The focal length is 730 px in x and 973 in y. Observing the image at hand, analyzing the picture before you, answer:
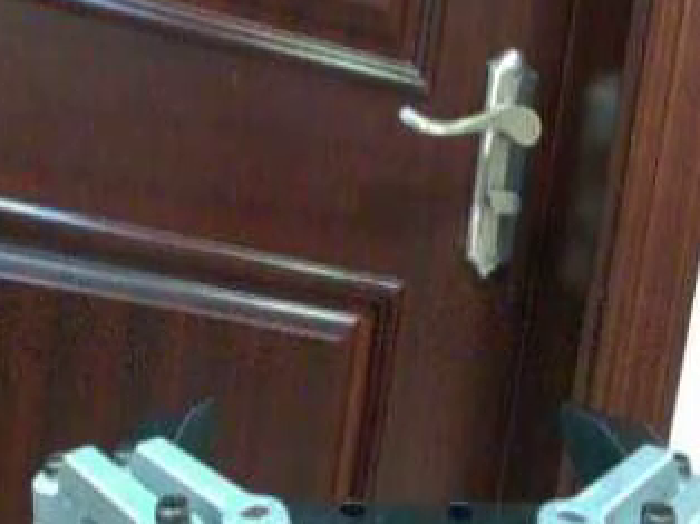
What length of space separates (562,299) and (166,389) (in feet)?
1.127

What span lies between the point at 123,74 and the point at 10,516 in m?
0.294

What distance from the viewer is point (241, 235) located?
625mm

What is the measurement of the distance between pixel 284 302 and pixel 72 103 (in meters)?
0.214

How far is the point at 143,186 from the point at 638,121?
40.2 centimetres

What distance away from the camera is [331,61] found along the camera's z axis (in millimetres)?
615

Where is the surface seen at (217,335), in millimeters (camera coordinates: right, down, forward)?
(-113, 45, 632)

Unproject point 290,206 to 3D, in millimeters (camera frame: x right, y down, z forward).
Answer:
(-51, -38, 629)

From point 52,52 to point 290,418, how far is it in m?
0.305

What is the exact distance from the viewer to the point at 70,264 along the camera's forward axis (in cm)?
60.4

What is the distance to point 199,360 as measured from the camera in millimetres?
633

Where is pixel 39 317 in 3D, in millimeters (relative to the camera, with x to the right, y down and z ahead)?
(-256, 33, 607)

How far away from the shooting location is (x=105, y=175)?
60.0 centimetres

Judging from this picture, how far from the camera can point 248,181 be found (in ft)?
2.034

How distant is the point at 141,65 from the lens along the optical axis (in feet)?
1.948

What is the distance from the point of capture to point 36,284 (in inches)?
23.76

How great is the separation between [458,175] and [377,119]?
83 mm

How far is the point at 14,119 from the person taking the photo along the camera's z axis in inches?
22.97
